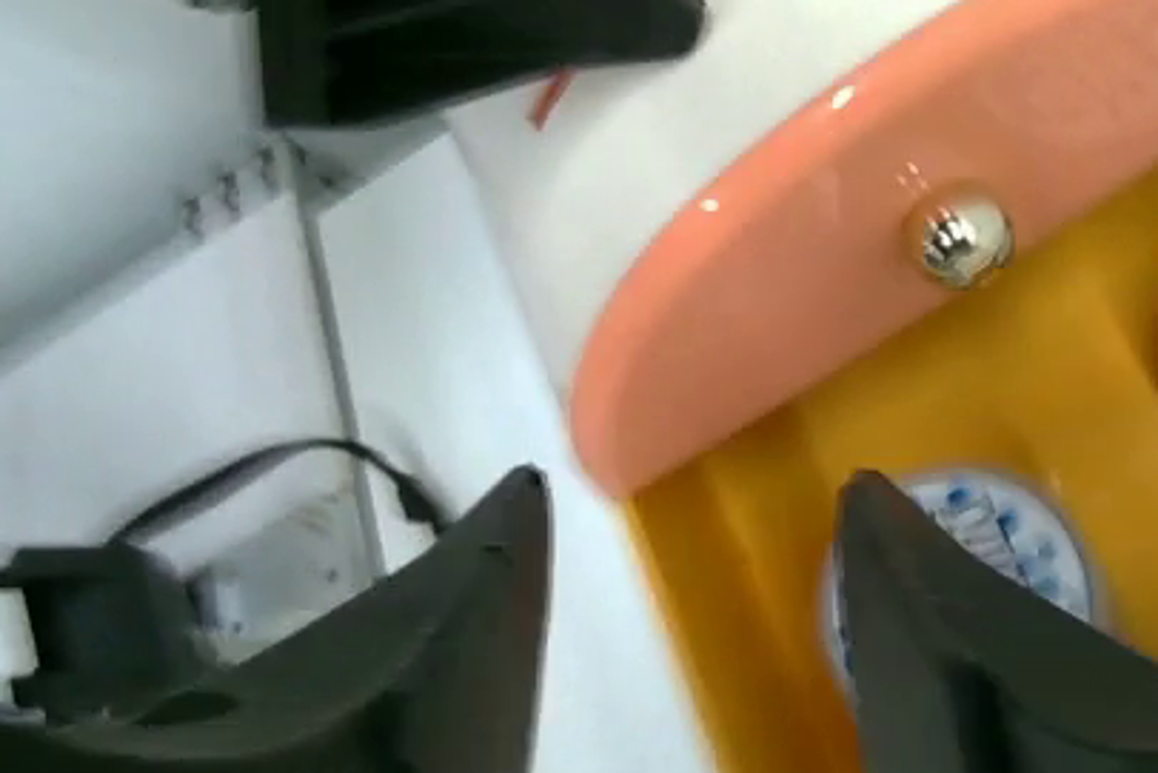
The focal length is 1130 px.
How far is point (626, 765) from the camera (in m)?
0.444
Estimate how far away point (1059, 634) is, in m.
0.089
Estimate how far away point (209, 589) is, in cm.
54.0
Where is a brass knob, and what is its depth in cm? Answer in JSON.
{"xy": [959, 235], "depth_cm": 22.8}
